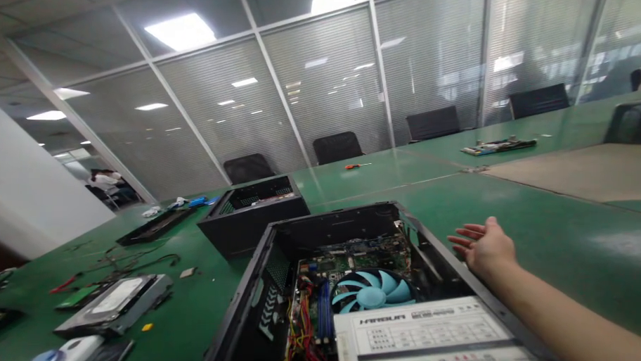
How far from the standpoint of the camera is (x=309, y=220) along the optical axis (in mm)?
452

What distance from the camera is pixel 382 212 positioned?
449 mm

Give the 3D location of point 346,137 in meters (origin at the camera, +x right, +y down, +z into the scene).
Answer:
(0.286, -0.608, 2.577)

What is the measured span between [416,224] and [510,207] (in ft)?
1.306

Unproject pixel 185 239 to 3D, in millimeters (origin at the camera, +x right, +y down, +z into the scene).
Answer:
(-542, 313, 824)

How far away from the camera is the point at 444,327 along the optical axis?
0.517 ft

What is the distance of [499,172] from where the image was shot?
0.816m

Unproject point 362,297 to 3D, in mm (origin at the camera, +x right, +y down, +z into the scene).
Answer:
(59, 213, 273)

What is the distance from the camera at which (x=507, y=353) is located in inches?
5.17

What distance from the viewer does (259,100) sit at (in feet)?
26.981

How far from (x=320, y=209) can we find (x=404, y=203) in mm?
312

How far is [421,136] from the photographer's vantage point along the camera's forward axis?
222.2 cm

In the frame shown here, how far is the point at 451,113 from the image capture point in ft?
7.507

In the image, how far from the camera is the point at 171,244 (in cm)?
80.7
